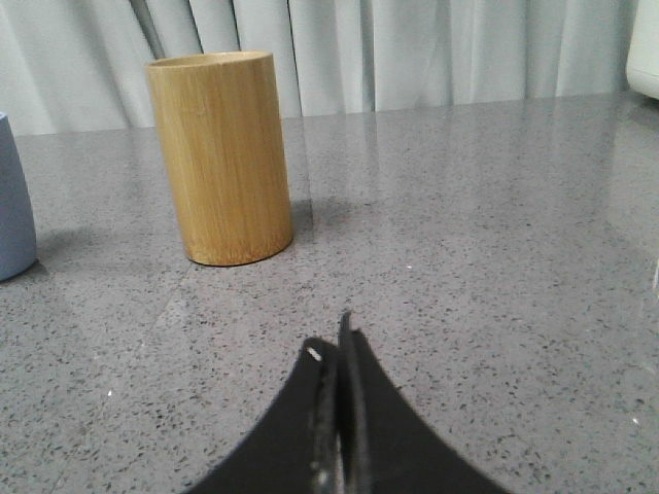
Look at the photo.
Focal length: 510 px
### Report the longest visible dimension of the bamboo cylinder near (216, 103). Don't use digits.
Fifteen centimetres.

### How wide should I open the fingers to get around the bamboo cylinder near (216, 103)? Don't use digits.
Eight centimetres.

### Tell me the distance from the viewpoint to the bamboo cylinder near (216, 103). Don't use digits.
Thirty centimetres.

